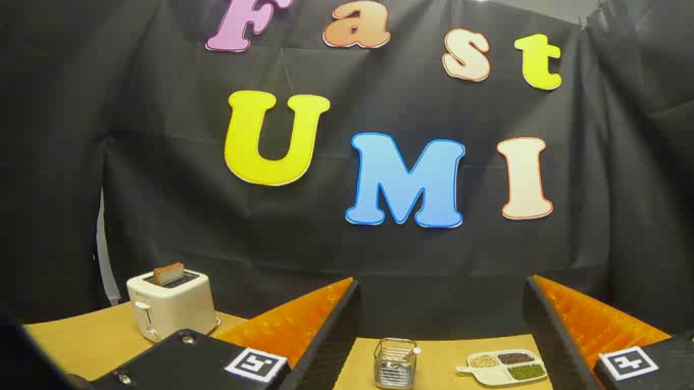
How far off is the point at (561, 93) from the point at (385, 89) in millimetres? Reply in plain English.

Looks like 570 mm.

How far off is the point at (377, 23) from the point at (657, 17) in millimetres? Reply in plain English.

Looks like 917 mm.

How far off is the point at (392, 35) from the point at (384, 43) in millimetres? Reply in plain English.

Looks like 46 mm.

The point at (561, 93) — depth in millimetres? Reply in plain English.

It's 847 mm away.

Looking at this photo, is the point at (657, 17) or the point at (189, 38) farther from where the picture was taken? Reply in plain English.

I think the point at (189, 38).

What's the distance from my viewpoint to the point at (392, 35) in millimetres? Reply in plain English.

Close to 972 mm.

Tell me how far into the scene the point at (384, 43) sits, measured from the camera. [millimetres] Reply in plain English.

That's 974 mm.

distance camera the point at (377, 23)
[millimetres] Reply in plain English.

Roughly 988 mm from the viewpoint.

